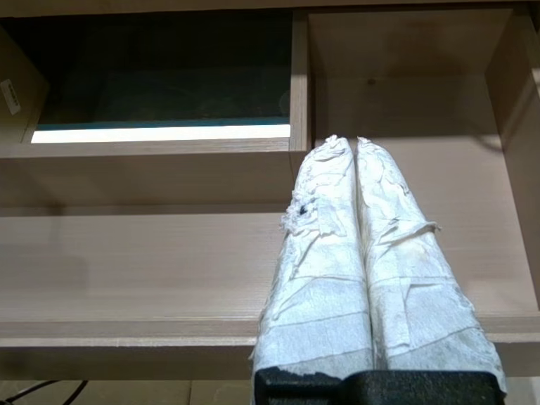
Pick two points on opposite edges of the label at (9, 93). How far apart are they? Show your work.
Real size ≈ 4.5 cm
Edges: (4, 80), (17, 112)
Apparent size = sqrt((17 - 4)^2 + (112 - 80)^2) = 35 px
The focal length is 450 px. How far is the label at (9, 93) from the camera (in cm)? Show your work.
Distance = focal length * real size / apparent size = 450 * 4.5 / 35 = 57.9 cm
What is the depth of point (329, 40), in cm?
59.2
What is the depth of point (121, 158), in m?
0.48
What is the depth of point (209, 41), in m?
0.76
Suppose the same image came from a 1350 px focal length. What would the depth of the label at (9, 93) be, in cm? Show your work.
Distance = focal length * real size / apparent size = 1350 * 4.5 / 35 = 173.6 cm
